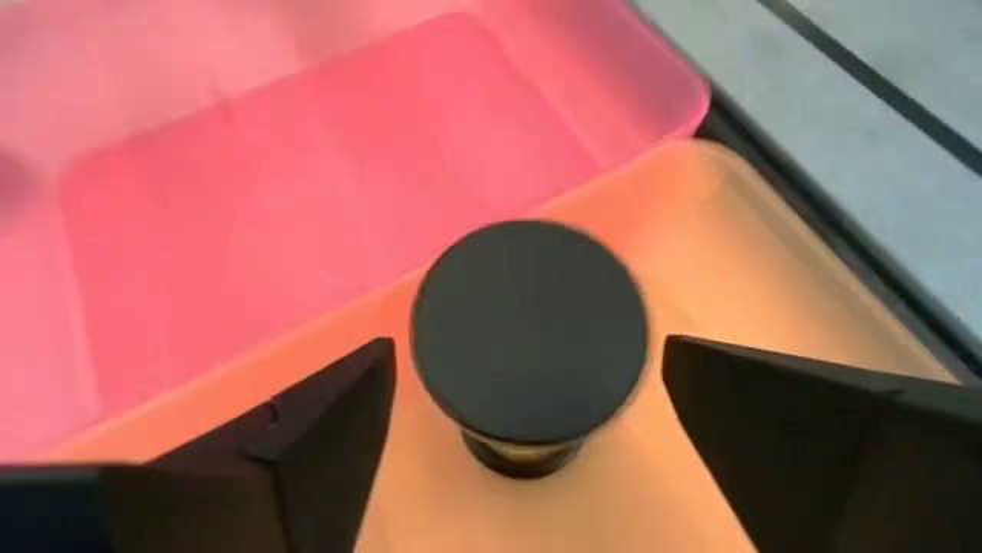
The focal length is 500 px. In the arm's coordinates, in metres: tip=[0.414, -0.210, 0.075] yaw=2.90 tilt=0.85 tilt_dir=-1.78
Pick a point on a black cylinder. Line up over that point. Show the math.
Black cylinder: pixel (528, 338)
Where the gripper would land: (536, 360)
Gap right in the picture ≈ -0.002 m
Gap up in the picture ≈ 0.000 m
Picture right, in the arm's axes = (cos(yaw), sin(yaw)) = (cos(2.90), sin(2.90)) = (-0.971, 0.239)
Picture up, in the arm's axes = (-sin(yaw), cos(yaw)) = (-0.239, -0.971)
Move = gap right × picture right + gap up × picture up = -0.002 × (-0.971, 0.239) + 0.000 × (-0.239, -0.971) = (0.002, 0.000) m
Target = tip + move = (0.414, -0.210) + (0.002, 0.000) = (0.416, -0.210) m
Length of the move = √(0.002² + 0.000²) = 0.002 m
Lined up to begin with (within 0.02 m)? 0.002 < 0.02, so yes
